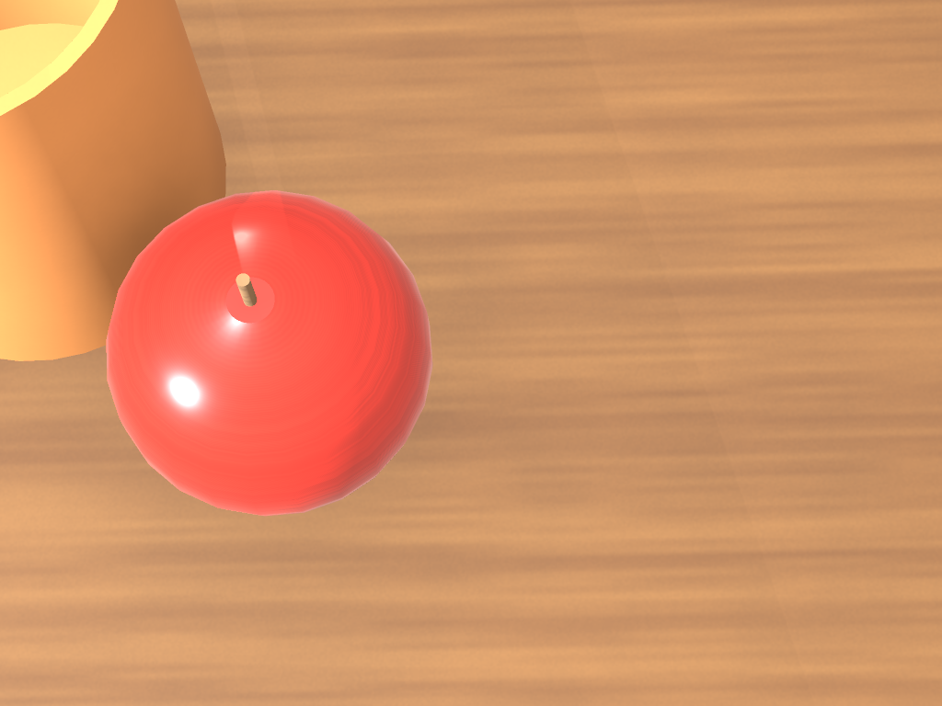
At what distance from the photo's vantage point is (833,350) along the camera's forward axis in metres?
0.542

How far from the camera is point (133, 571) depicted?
534 millimetres

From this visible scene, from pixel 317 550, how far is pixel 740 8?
14.6 cm

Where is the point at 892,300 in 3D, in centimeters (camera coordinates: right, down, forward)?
(8.5, -1.1, 54.5)

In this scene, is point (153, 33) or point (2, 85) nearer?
point (153, 33)

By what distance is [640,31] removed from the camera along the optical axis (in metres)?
0.568

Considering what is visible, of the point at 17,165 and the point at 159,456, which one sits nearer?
the point at 17,165

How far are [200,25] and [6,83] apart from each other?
0.042 meters

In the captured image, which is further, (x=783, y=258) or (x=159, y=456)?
(x=783, y=258)

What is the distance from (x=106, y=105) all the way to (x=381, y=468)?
90mm

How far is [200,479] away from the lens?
0.501 meters

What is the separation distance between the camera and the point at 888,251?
0.548m

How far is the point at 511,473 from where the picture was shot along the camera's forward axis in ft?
1.760

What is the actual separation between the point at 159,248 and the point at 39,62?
0.271 feet

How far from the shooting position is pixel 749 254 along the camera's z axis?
550 millimetres

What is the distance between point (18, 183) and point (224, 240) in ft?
0.141

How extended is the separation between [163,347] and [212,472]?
0.025 metres

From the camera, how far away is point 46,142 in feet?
1.522

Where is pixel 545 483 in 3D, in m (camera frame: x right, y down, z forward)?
(0.015, 0.026, 0.535)

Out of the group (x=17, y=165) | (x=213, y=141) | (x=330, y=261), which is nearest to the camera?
(x=17, y=165)

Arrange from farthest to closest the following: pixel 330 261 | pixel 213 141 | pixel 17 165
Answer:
pixel 213 141 > pixel 330 261 > pixel 17 165

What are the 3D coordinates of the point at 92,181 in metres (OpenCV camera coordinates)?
(-0.068, -0.031, 0.487)

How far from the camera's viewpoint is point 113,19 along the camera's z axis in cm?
45.5
